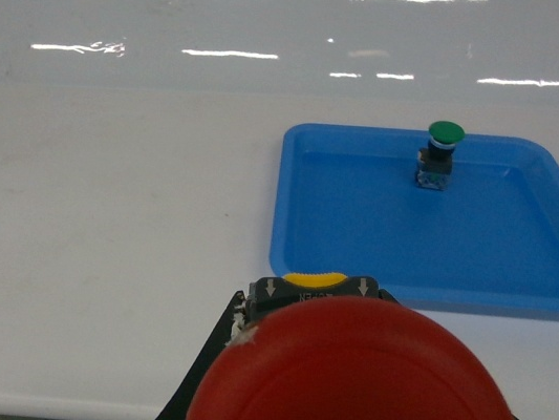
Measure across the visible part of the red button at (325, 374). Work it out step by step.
Physical size ≈ 5.2 cm
Opposite edges: (206, 374), (489, 374)
Size in pixels = 489 - 206 = 283 px
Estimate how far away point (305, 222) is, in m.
0.463
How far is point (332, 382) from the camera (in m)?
0.066
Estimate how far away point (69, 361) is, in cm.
34.7
